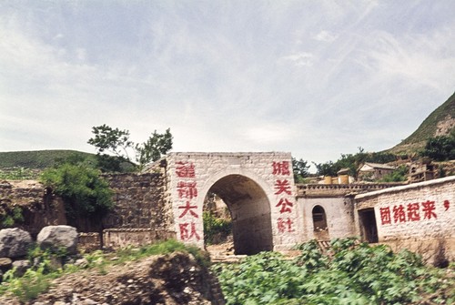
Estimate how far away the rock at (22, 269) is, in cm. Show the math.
Edge pixels: (12, 266), (30, 266)
Actual span ≈ 27.1 cm
Span in pixels = 30 − 12 = 18 px
Focal length ≈ 540 px
Distance = focal length × actual span / span in pixels = 540 × 27.1 / 18 = 813.0 cm
